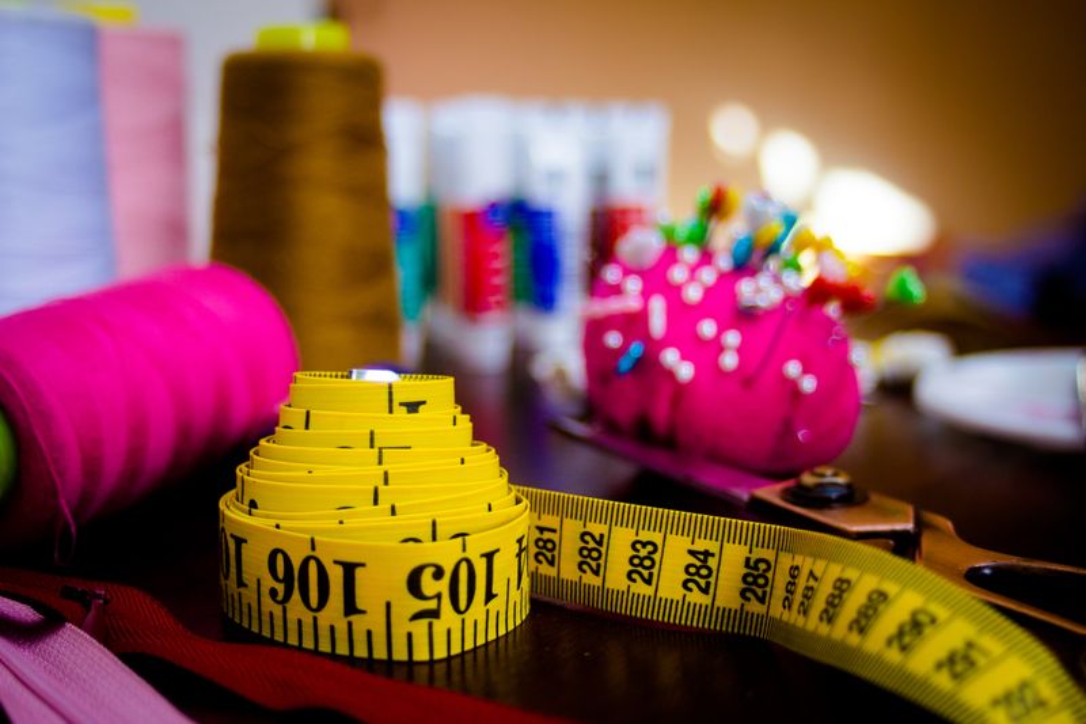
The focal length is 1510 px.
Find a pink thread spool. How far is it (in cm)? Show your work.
Location: (145, 144)
Endpoints: (140, 27), (151, 269)
Apparent size = √((151 - 140)² + (269 - 27)²) = 242 px
Actual size ≈ 8.2 cm
Distance = focal length × actual size / apparent size = 1510 × 8.2 / 242 = 51.2 cm
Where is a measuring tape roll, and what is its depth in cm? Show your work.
Location: (373, 525)
Endpoints: (235, 486), (526, 571)
Apparent size = √((526 - 235)² + (571 - 486)²) = 303 px
Actual size ≈ 5.8 cm
Distance = focal length × actual size / apparent size = 1510 × 5.8 / 303 = 28.9 cm
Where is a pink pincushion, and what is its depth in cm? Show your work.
Location: (720, 366)
Endpoints: (587, 311), (855, 417)
Apparent size = √((855 - 587)² + (417 - 311)²) = 288 px
Actual size ≈ 6.6 cm
Distance = focal length × actual size / apparent size = 1510 × 6.6 / 288 = 34.6 cm
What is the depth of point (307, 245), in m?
0.43
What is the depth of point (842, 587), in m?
0.28
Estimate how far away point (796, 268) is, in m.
0.35
